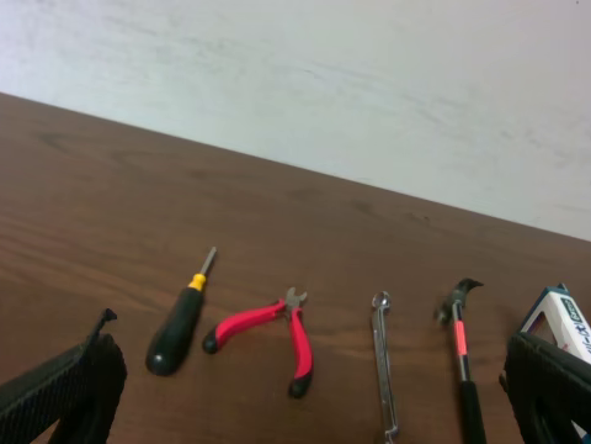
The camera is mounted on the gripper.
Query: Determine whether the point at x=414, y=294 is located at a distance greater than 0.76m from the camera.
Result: no
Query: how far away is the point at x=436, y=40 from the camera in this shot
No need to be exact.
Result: ~0.51m
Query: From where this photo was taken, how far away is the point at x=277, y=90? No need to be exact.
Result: ~0.56m
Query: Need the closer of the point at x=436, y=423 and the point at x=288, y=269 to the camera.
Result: the point at x=436, y=423
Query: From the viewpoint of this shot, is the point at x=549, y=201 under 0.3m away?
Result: no
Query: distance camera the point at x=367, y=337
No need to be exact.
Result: ~0.35m
